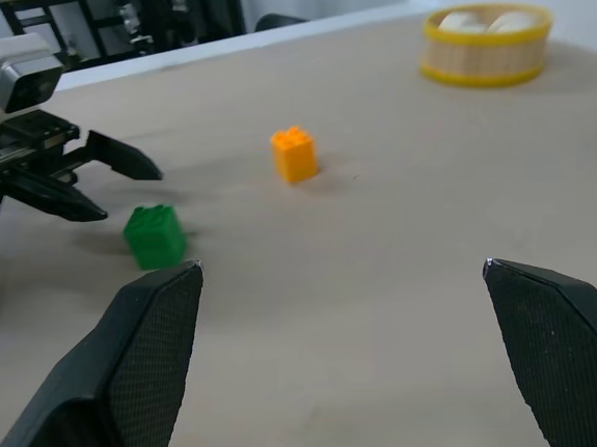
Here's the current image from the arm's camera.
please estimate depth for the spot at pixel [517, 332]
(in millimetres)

The camera is 86 millimetres from the spot at pixel [517, 332].

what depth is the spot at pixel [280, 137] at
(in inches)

Roughly 14 inches from the viewpoint.

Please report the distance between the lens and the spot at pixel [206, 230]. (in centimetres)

Roughly 33 centimetres.

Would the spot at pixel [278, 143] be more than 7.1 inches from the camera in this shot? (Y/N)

Y

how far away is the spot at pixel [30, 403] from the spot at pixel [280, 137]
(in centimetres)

About 32 centimetres, straight-line.

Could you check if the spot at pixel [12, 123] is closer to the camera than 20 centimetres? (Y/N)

N

